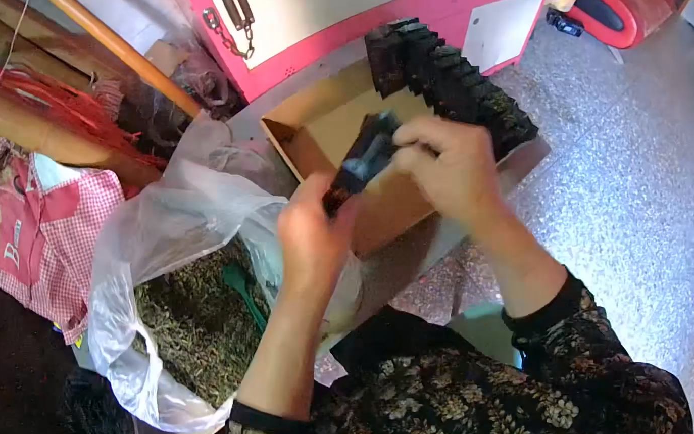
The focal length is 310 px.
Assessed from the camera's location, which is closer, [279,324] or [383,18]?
[279,324]

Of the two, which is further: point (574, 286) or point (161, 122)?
point (161, 122)

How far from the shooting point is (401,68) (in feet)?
1.636

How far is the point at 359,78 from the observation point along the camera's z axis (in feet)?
1.676

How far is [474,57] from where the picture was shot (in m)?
0.983

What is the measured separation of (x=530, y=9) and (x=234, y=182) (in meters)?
1.331

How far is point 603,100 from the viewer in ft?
4.004

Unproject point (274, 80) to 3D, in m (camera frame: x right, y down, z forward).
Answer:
(-0.152, -0.287, 0.592)

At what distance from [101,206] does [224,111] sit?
48.3cm

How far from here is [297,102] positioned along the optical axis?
0.484m

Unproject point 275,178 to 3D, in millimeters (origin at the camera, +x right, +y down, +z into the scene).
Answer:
(-103, -56, 441)

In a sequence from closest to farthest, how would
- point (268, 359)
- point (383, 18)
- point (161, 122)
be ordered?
point (268, 359), point (383, 18), point (161, 122)

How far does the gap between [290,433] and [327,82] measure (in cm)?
50.2

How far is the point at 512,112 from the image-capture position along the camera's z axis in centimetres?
38.6

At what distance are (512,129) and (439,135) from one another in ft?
0.771

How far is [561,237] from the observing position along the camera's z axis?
3.232 feet

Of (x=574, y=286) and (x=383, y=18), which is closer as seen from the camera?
(x=574, y=286)

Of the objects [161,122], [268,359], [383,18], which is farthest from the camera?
[161,122]

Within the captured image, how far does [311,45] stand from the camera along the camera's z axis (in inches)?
22.36

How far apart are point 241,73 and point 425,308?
84.6 centimetres

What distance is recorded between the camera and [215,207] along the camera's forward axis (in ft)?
1.270

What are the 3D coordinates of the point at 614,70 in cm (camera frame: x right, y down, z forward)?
(177.4, -105.1, 131.5)

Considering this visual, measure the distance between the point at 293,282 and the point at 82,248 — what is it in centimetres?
53.2
